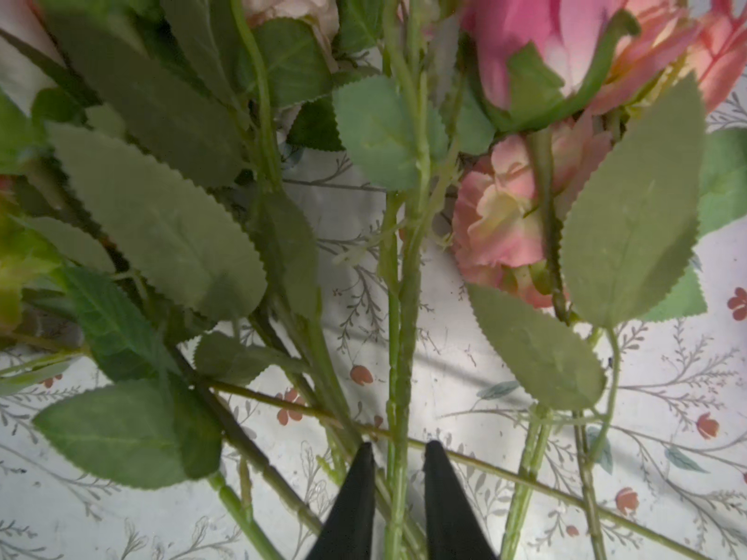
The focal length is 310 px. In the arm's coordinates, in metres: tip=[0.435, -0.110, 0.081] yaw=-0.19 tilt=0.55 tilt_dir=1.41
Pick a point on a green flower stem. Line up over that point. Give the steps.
Green flower stem: pixel (477, 463)
Going straight down, the gripper lands at: (397, 417)
Gap right in the picture ≈ 0.040 m
Gap up in the picture ≈ -0.029 m
Picture right, in the arm's axes = (cos(yaw), sin(yaw)) = (cos(-0.19), sin(-0.19)) = (0.982, -0.189)
Picture up, in the arm's axes = (-sin(yaw), cos(yaw)) = (0.189, 0.982)
Move = gap right × picture right + gap up × picture up = 0.040 × (0.982, -0.189) + (-0.029) × (0.189, 0.982) = (0.034, -0.036) m
Target = tip + move = (0.435, -0.110) + (0.034, -0.036) = (0.469, -0.146) m
Distance to move = √(0.034² + (-0.036)²) = 0.050 m
Lined up before the move (within 0.02 m)? 0.050 ≥ 0.02, so no
